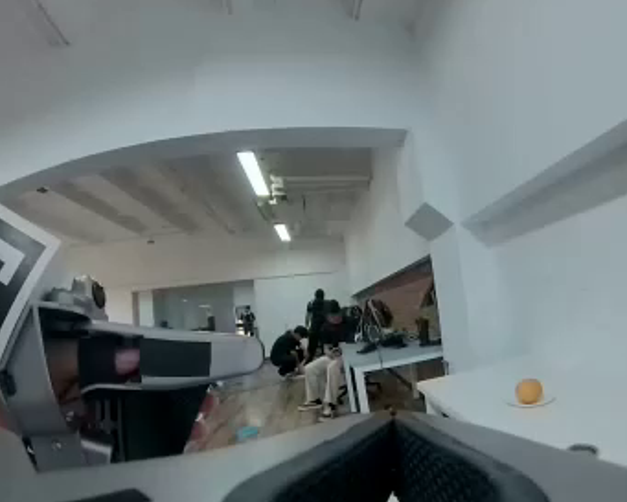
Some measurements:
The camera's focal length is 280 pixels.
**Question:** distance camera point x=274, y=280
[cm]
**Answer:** 553

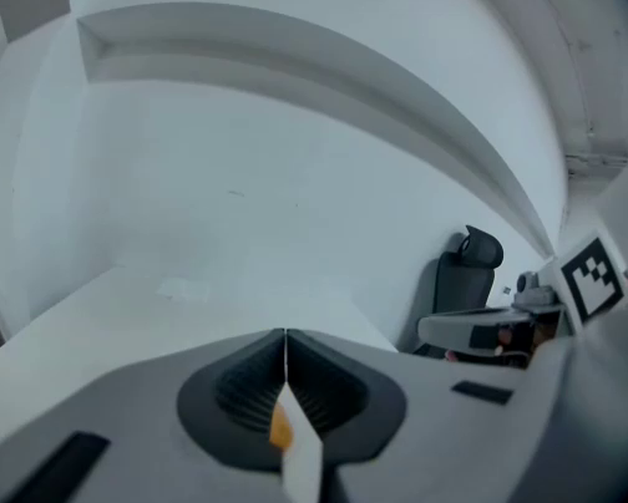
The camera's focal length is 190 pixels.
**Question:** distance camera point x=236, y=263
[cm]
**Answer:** 52

